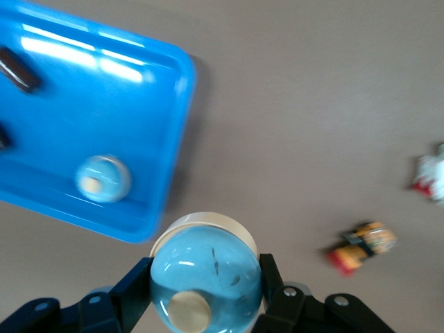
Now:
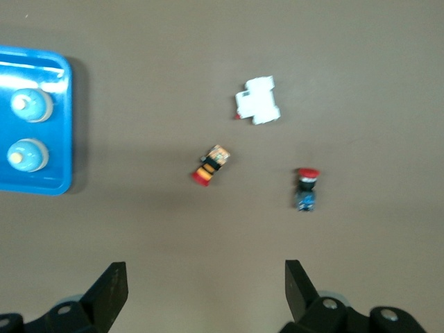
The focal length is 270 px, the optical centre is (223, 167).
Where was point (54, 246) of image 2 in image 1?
hidden
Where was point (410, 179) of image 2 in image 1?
out of view
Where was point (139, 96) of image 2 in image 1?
[280, 130]
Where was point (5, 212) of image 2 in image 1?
[58, 242]
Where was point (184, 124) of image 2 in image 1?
[334, 182]
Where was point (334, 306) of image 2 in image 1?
on the gripper
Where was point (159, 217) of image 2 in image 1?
hidden
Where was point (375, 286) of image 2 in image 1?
out of view
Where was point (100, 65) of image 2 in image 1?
[235, 76]
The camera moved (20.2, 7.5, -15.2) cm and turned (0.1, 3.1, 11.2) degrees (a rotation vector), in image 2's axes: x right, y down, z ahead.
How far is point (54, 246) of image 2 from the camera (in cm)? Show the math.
Match in image 1: hidden, so can't triangulate
Depth by eye ≈ 56.9 cm
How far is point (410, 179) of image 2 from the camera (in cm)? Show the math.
Match in image 1: out of view, so can't triangulate
Depth by eye ≈ 52.5 cm
